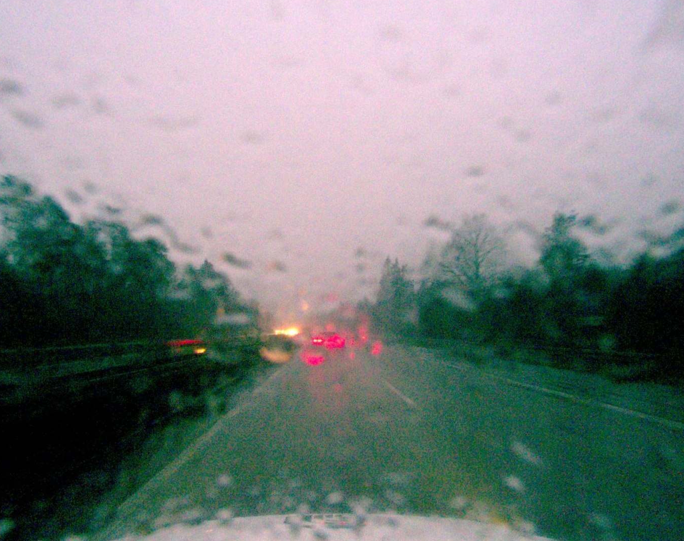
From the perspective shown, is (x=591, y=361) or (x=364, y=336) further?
(x=364, y=336)

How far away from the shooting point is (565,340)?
1908 cm

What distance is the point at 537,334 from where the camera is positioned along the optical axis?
19.3 metres

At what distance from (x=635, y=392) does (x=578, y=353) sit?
2.28 m

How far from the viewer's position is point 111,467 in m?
5.39

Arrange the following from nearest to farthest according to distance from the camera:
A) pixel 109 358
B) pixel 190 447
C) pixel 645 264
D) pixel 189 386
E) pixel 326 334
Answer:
pixel 190 447, pixel 109 358, pixel 189 386, pixel 645 264, pixel 326 334

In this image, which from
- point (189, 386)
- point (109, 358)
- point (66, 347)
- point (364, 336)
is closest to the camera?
point (66, 347)

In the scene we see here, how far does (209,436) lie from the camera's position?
690cm

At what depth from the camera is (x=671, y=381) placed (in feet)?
45.4

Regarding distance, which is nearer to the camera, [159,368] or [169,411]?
[169,411]

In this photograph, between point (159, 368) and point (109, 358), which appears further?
point (159, 368)

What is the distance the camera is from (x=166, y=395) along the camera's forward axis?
30.0 ft

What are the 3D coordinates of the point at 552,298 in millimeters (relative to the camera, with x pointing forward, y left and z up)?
(19353, -8105, -1159)

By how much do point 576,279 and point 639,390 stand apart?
179 inches

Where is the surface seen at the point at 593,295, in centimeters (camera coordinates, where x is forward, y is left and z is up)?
(1889, -940, -100)

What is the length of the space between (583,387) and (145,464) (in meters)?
17.5

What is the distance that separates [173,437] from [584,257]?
1707 centimetres

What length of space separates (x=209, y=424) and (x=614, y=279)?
54.8 feet

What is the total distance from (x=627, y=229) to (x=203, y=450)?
58.2ft

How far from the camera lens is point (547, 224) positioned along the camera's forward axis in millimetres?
19538

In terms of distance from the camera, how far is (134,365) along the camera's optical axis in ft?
33.4

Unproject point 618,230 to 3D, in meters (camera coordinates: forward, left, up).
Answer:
(18.67, -10.03, 1.34)

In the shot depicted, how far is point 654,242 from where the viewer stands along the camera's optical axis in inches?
719
